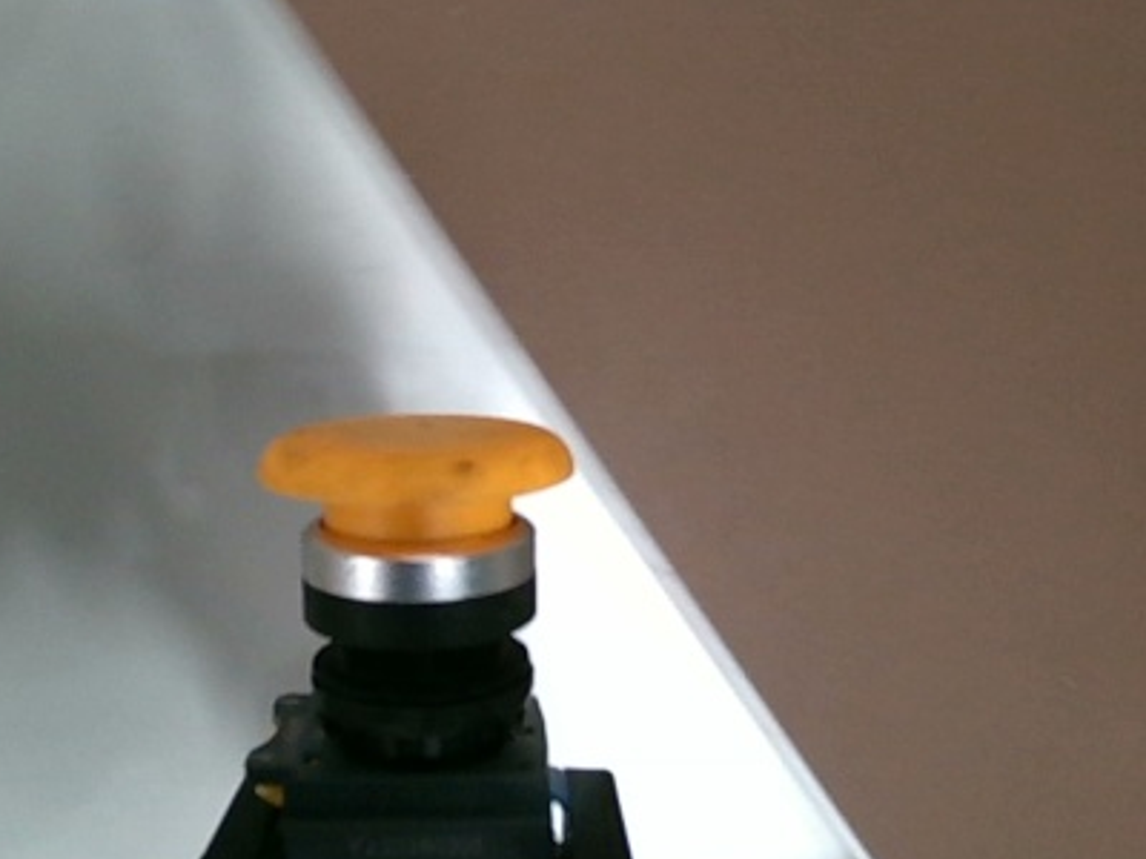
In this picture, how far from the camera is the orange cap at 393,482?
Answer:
The depth is 0.131m.
